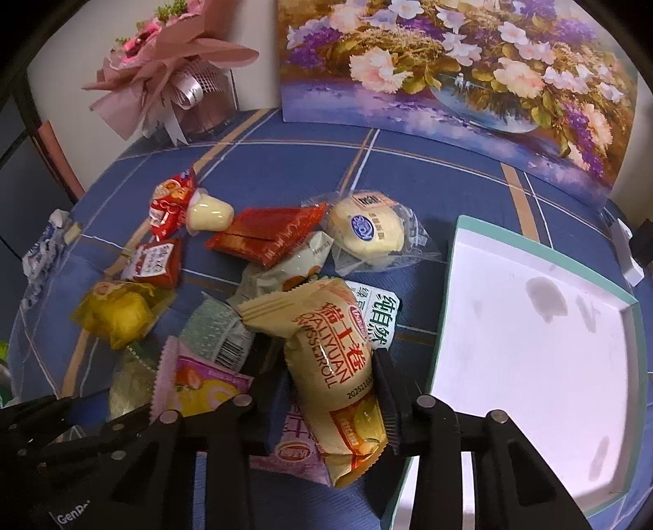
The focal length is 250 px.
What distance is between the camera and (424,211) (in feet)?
0.737

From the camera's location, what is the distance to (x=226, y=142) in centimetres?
33.3

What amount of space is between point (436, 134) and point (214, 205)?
1.027ft

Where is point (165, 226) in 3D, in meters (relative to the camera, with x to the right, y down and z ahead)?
(-0.169, -0.062, 0.212)

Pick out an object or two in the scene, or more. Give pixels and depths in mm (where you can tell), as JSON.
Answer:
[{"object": "teal-rimmed white tray", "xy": [530, 326], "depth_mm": 157}, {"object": "long red bar", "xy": [269, 236], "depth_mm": 163}, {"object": "flower painting", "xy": [449, 61]}, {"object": "cream Swiss roll packet", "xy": [330, 367], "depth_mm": 97}, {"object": "pink packet", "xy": [200, 379], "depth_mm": 105}, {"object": "pink bouquet", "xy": [171, 69]}]

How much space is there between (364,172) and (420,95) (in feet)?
0.536

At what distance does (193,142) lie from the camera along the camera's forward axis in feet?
1.157

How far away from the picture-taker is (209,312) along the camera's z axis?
15.4 centimetres

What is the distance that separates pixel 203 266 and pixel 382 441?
0.197 m

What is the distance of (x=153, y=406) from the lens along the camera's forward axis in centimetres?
9.2

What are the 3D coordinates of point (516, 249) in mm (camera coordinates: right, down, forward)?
(165, -33, 176)

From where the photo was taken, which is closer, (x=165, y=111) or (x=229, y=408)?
(x=229, y=408)

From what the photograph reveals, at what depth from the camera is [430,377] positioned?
0.416 ft

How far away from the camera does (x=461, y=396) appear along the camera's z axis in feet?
0.455

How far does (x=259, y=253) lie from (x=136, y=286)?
0.432 ft

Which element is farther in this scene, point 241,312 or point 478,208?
point 478,208

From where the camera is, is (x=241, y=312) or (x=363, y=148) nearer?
(x=241, y=312)

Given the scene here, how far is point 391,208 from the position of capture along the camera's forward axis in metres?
0.158
